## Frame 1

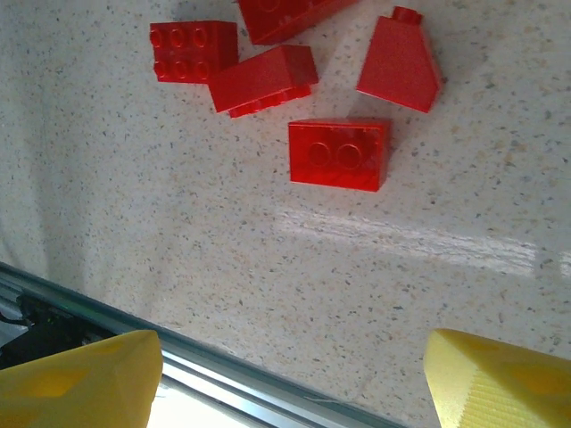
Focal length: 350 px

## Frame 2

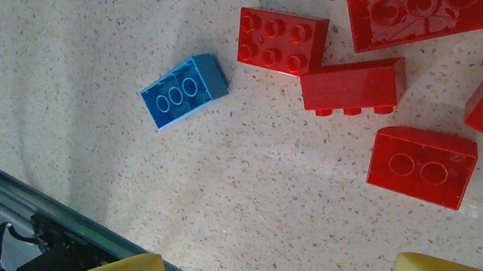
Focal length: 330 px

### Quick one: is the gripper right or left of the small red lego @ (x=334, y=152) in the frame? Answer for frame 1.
left

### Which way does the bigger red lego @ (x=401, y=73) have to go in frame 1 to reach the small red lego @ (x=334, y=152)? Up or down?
down

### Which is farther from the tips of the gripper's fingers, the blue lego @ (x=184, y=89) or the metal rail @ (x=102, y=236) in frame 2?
metal rail

